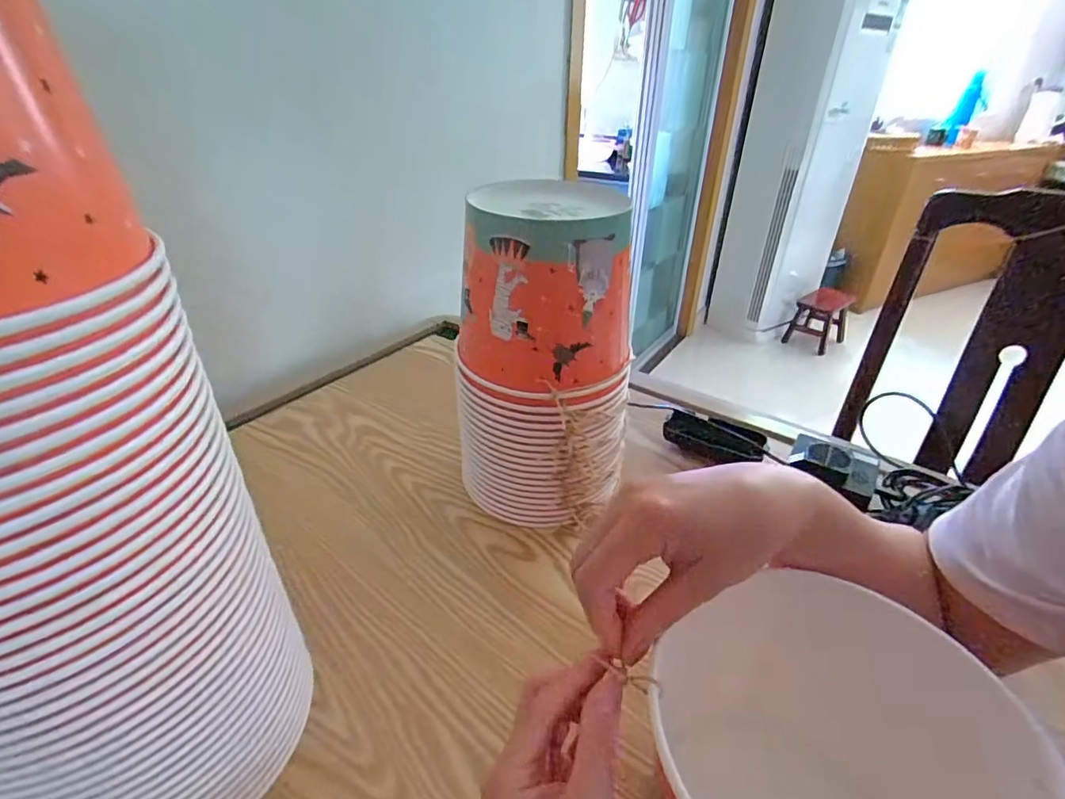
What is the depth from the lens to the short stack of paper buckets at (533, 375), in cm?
46.4
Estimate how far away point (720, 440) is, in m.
0.56
